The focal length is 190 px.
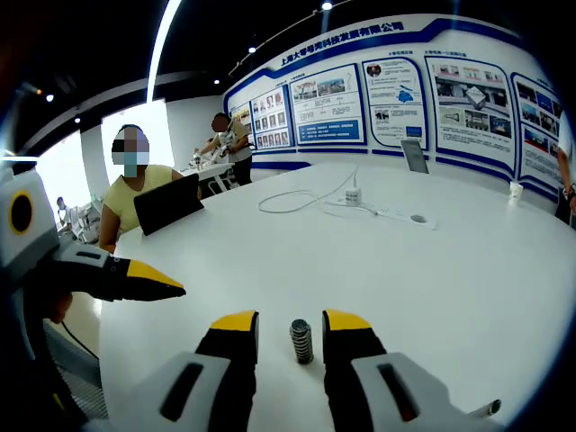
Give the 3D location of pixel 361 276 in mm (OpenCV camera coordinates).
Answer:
(92, 71, 229)

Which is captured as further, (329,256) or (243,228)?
(243,228)

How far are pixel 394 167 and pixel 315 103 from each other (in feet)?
4.55

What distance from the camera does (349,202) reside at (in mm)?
442

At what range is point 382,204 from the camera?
1.449ft

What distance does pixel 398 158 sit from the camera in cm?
179.1

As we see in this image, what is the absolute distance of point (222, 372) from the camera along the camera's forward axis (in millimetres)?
46

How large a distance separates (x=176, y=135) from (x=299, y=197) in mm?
4391

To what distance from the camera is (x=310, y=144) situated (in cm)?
265.8

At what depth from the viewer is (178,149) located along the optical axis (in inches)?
141.64

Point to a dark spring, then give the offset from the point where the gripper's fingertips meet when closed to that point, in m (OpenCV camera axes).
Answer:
(301, 340), offset (0.003, 0.022, -0.010)

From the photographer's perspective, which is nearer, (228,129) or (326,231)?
(326,231)

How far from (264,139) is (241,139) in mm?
1253

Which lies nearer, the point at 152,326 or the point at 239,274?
the point at 152,326

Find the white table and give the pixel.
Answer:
(468, 298)

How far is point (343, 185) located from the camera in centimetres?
63.0

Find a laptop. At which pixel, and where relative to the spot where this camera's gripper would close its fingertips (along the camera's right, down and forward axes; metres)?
(166, 202), offset (-0.380, -0.121, 0.357)

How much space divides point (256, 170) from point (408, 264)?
4095 millimetres

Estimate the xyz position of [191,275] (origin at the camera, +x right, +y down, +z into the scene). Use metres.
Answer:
(-0.161, 0.086, 0.266)

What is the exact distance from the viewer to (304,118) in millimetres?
2506
